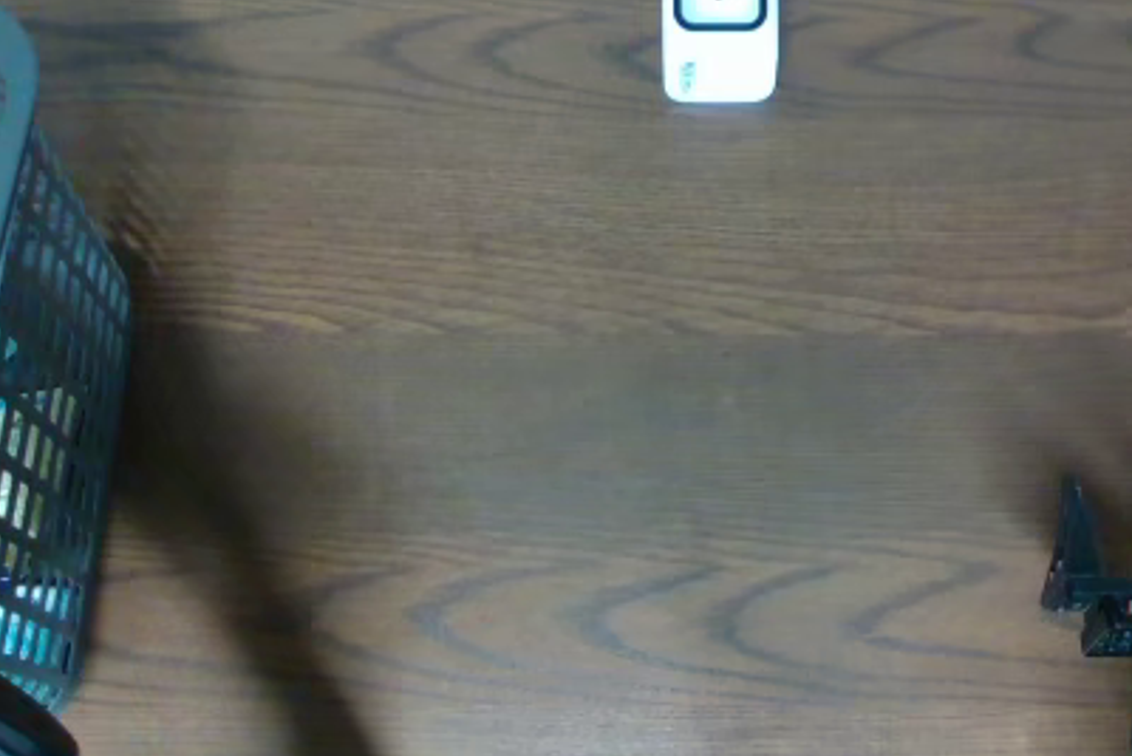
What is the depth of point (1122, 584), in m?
0.699
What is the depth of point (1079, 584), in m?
0.700
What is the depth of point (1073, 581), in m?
0.702
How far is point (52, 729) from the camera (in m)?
0.506
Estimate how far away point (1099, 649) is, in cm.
73.7
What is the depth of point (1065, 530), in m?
0.759
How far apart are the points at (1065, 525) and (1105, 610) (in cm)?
7.0
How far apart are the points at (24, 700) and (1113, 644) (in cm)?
54.9
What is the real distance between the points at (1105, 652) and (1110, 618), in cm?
5.5
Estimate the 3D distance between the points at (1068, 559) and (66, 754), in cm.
50.1
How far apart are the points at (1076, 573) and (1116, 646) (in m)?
0.062
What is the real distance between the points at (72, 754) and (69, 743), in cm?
1.4
